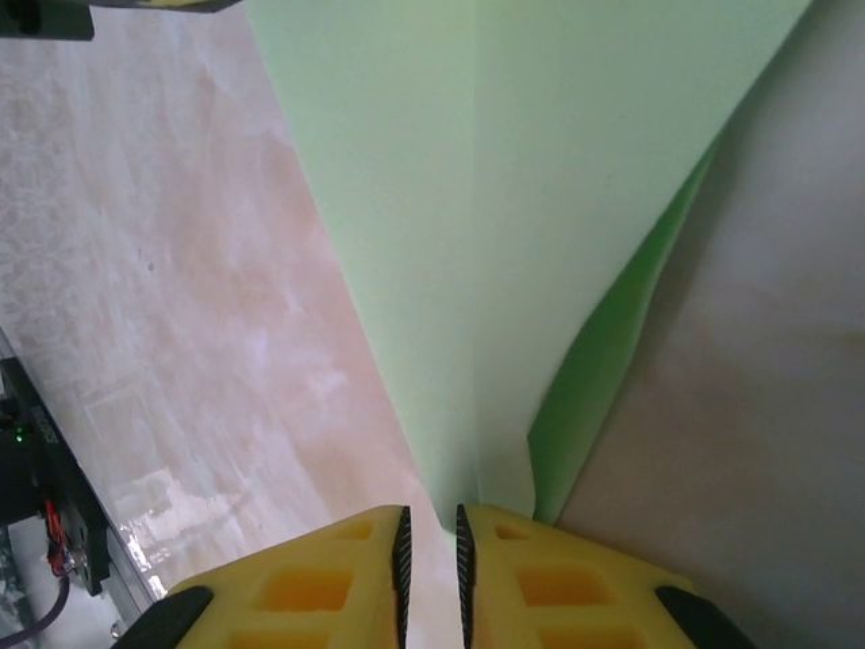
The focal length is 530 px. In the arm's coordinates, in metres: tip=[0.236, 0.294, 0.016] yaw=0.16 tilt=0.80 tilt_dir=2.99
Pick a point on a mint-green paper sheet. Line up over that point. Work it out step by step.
Mint-green paper sheet: at (496, 148)
Where the gripper would land: (458, 517)
Offset right in the image ≈ 0.007 m
Offset up in the image ≈ 0.064 m
Image right, in the arm's axes = (cos(yaw), sin(yaw)) = (cos(0.16), sin(0.16)) = (0.987, 0.159)
Image up, in the arm's axes = (-sin(yaw), cos(yaw)) = (-0.159, 0.987)
Move = offset right · image right + offset up · image up = 0.007 · (0.987, 0.159) + 0.064 · (-0.159, 0.987) = (-0.003, 0.064) m
New position = tip + move = (0.236, 0.294) + (-0.003, 0.064) = (0.233, 0.358) m
Length of the move = √((-0.003)² + 0.064²) = 0.064 m
Lined up before the move (within 0.02 m)? 0.064 ≥ 0.02, so no
